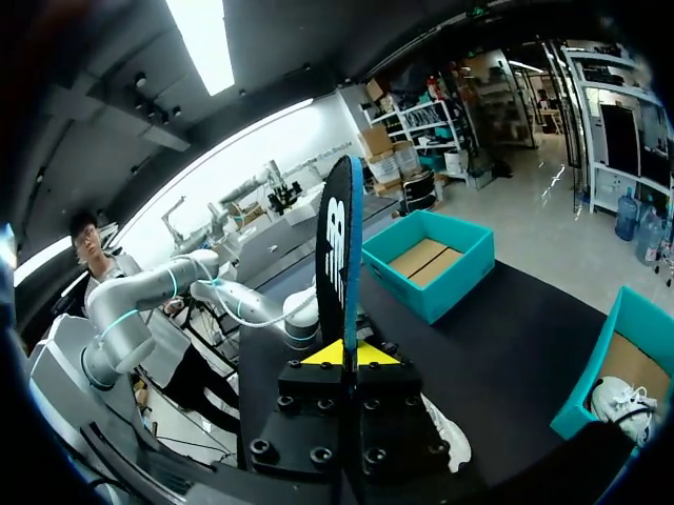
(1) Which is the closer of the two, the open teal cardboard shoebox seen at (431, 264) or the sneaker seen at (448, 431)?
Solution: The sneaker.
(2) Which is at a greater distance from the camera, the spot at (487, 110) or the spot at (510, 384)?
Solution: The spot at (487, 110).
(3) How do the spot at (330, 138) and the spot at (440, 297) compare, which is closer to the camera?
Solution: The spot at (440, 297).
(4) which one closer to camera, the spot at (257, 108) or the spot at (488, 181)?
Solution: The spot at (488, 181).
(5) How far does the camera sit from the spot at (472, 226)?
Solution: ~60.8 centimetres.
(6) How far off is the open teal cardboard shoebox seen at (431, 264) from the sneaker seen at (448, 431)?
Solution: ~57.5 centimetres.
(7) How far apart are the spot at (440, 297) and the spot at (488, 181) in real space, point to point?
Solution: ~317.1 centimetres.
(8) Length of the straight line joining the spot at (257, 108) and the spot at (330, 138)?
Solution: ~175.3 centimetres.
